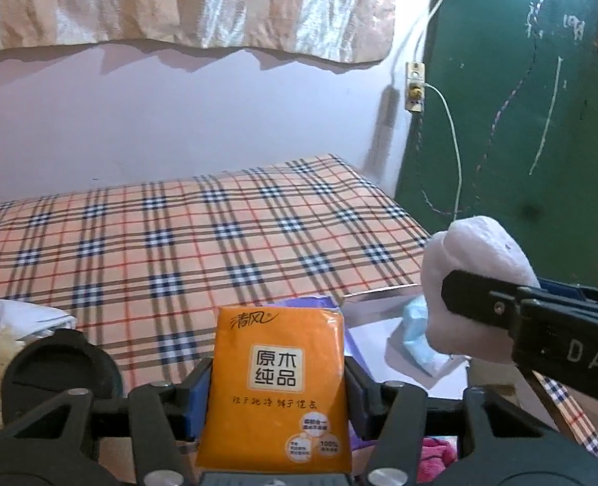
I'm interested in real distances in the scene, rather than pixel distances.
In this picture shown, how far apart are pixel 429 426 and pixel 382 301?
0.351 meters

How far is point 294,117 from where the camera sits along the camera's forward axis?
112.9 centimetres

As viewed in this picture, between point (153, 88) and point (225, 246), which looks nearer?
point (225, 246)

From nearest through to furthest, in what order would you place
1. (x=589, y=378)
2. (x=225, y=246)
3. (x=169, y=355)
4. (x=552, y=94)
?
(x=589, y=378) < (x=169, y=355) < (x=225, y=246) < (x=552, y=94)

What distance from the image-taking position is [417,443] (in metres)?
0.070

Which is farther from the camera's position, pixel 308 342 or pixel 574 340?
pixel 308 342

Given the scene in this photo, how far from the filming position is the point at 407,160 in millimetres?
1298

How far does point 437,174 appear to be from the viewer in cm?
114.0

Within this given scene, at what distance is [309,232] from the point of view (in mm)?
574

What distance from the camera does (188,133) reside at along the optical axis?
40.99 inches

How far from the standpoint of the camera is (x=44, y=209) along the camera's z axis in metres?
0.536

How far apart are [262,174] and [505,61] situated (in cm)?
70.7

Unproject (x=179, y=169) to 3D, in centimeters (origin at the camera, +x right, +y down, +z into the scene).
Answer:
(-35.4, -22.4, 109.2)

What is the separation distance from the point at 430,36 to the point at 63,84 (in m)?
1.111

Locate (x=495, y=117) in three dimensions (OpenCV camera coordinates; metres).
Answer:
(0.523, -0.343, 0.881)

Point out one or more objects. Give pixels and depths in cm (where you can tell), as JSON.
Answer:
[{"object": "white cloth", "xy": [17, 316], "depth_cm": 30.4}, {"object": "plaid bed", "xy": [157, 237], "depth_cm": 51.1}, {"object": "orange tissue pack", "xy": [276, 380], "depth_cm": 12.9}, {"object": "clear box", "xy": [386, 324]}, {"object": "pink cloth", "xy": [437, 456], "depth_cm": 24.3}, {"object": "light blue face mask", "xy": [419, 333]}]

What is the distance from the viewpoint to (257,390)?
0.125 metres

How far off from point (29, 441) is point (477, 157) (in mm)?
1104
